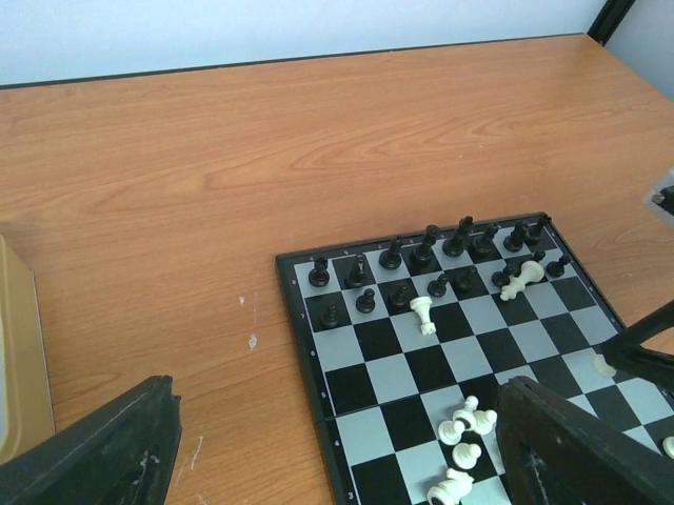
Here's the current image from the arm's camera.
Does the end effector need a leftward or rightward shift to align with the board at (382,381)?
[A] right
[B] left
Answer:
A
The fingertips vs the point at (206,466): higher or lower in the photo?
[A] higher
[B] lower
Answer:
A
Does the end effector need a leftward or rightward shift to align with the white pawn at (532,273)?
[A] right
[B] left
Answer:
A
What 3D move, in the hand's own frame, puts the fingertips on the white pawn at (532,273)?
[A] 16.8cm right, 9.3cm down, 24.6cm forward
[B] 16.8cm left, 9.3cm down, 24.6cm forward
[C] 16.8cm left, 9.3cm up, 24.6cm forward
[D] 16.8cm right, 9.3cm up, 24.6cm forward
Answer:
A
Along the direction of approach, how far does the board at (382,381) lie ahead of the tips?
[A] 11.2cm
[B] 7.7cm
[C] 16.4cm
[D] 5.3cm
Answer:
C
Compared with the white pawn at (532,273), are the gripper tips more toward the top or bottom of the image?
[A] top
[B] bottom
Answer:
B
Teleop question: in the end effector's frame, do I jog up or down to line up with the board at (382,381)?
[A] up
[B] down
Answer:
B
